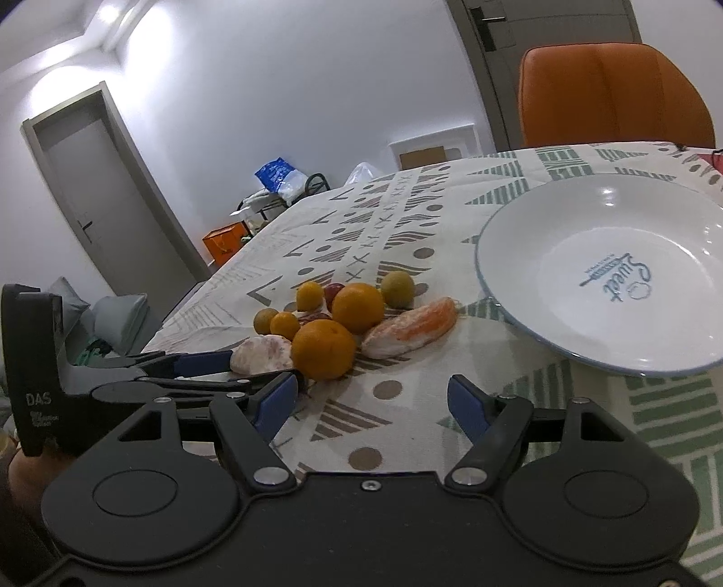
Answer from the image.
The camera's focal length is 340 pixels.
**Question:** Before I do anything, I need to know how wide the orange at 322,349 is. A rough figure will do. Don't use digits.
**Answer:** Forty-two millimetres

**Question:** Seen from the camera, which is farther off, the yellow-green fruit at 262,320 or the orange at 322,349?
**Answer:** The yellow-green fruit

